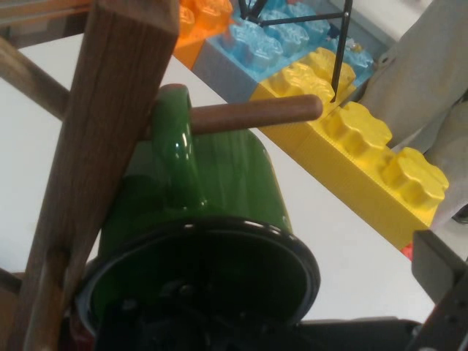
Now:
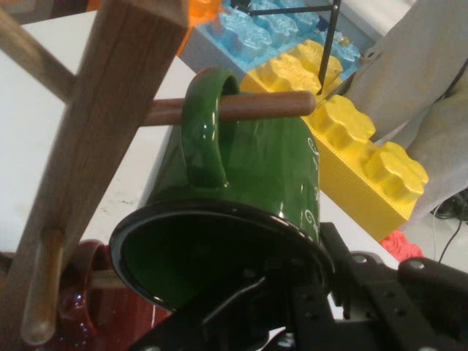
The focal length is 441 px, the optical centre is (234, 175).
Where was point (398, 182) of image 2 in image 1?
[417, 188]
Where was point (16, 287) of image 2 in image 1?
[24, 308]
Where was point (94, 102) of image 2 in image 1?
[90, 119]
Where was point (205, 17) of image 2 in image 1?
[215, 30]
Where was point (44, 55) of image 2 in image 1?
[38, 72]
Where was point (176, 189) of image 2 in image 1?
moved
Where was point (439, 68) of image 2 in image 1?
[455, 70]
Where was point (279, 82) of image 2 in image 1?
[292, 90]
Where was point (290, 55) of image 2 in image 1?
[302, 63]
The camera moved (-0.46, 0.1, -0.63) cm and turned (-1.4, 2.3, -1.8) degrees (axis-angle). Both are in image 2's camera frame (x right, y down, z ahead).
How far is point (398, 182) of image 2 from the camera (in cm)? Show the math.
Match in image 1: (417, 188)
Lens distortion: small
Corrected for the turn = (417, 188) rotated by (1.4, -2.3, 1.8) degrees = (396, 182)
Parallax in x = 396 - 398 = -2 px, too small to triangulate
Depth: about 84.5 cm
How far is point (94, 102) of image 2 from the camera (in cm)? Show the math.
Match in image 1: (90, 119)
Lens distortion: small
Corrected for the turn = (90, 119) rotated by (1.4, -2.3, 1.8) degrees = (72, 102)
Parallax in x = 72 - 94 = -22 px
Pixels from centre = 72 - 234 = -162 px
Depth = (focal length * move right - pixels from centre * move ahead) / parallax = (441 * (-0.46) - (-162) * (-0.63)) / (-22) = (-202.86 - 102.06) / (-22) = -304.92 / (-22) = 13.9 cm
